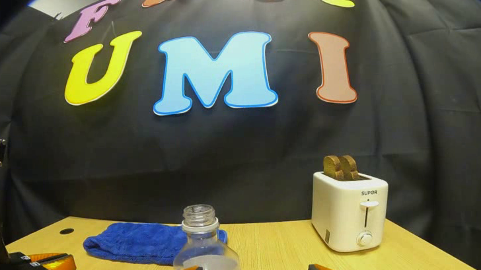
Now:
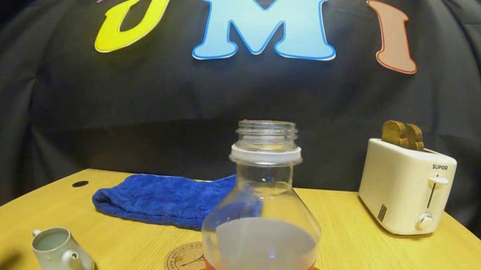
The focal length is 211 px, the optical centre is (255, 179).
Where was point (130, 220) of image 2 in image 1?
[119, 261]
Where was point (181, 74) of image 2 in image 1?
[145, 128]
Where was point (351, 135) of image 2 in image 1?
[300, 170]
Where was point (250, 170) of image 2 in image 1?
[193, 235]
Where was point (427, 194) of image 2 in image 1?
[362, 216]
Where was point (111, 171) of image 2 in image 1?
[93, 219]
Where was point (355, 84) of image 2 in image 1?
[297, 124]
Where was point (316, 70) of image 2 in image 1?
[262, 116]
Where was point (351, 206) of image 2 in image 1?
[305, 233]
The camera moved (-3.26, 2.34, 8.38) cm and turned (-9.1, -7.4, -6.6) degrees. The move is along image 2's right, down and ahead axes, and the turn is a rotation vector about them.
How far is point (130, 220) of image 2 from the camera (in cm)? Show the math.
Match in image 1: (119, 261)
Lens distortion: too large to triangulate
Depth by eye ≈ 34.1 cm
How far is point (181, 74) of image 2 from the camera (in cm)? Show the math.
Match in image 1: (145, 128)
Lens distortion: too large to triangulate
Depth by eye ≈ 47.2 cm
